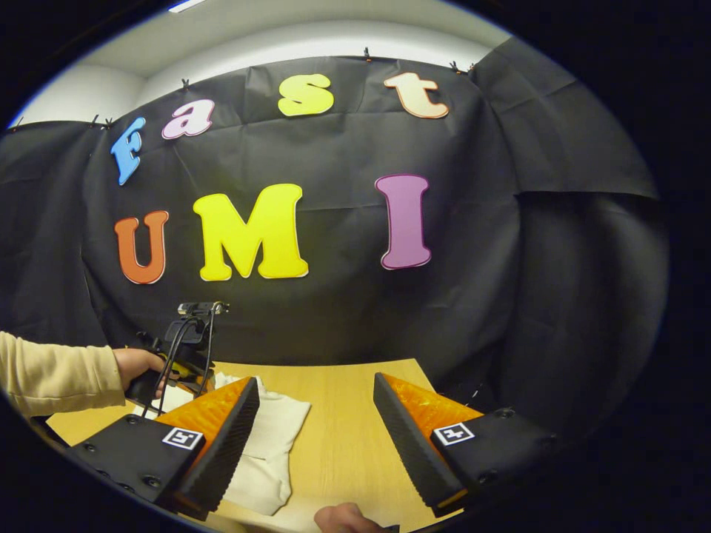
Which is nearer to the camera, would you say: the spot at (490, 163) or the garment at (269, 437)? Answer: The garment at (269, 437) is closer.
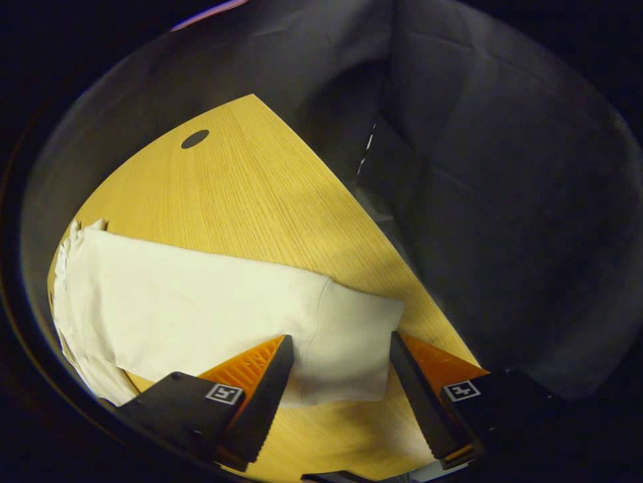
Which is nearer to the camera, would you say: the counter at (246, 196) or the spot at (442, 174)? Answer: The counter at (246, 196) is closer.
